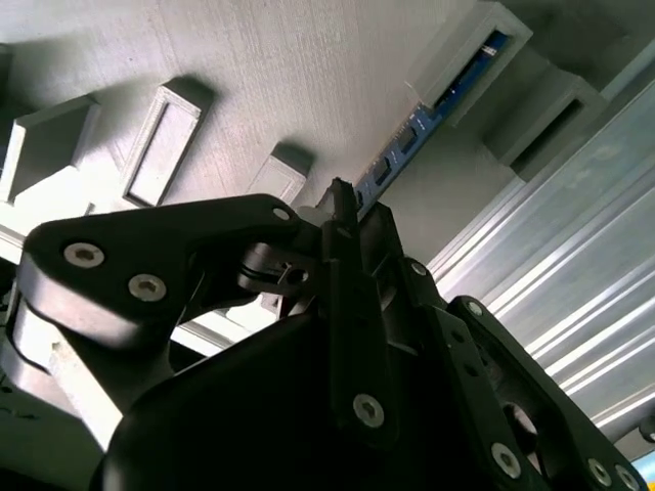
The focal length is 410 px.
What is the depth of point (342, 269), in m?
0.099
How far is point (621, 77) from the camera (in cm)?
15.2
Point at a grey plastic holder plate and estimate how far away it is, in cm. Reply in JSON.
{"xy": [180, 104], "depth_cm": 15.1}
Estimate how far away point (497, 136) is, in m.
0.153
